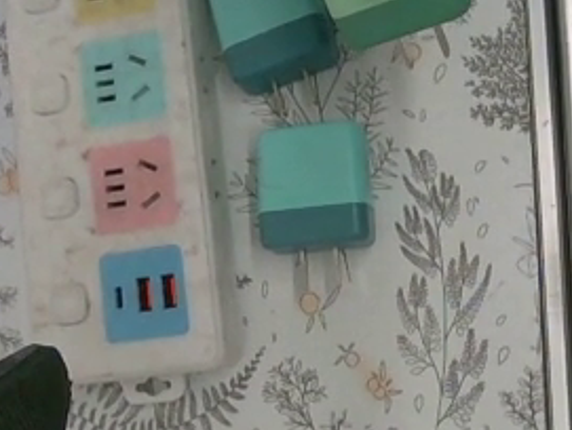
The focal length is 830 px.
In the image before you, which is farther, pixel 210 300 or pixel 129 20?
pixel 129 20

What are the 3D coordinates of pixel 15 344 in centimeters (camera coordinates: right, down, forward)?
(-11.6, 5.6, 35.7)

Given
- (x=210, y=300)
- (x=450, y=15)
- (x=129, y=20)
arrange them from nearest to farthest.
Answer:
1. (x=450, y=15)
2. (x=210, y=300)
3. (x=129, y=20)

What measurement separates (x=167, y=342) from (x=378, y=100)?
126 millimetres

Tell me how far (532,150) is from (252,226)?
0.375 ft

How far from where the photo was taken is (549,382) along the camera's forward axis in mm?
304

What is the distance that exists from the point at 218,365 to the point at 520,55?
16.6cm

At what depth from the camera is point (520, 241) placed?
31.2 cm

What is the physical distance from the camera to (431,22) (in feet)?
0.843

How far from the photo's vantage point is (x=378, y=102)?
0.331 metres

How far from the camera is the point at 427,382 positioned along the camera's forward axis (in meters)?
0.314

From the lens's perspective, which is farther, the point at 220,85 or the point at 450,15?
the point at 220,85

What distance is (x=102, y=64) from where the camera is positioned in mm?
329

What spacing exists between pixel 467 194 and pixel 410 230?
2.6 centimetres

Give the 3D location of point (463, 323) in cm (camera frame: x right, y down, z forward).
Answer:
(6.8, 4.2, 31.4)

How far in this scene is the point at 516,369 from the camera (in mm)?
307

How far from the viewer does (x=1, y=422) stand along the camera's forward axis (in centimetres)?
11.9

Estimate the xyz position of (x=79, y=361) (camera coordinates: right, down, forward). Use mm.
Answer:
(-79, 56, 317)

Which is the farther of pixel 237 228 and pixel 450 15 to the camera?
pixel 237 228

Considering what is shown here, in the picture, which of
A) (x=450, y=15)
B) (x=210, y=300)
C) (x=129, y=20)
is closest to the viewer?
(x=450, y=15)

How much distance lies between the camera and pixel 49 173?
0.329 metres

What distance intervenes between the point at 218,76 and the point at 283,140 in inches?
2.12

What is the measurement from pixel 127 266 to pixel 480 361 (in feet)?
0.456
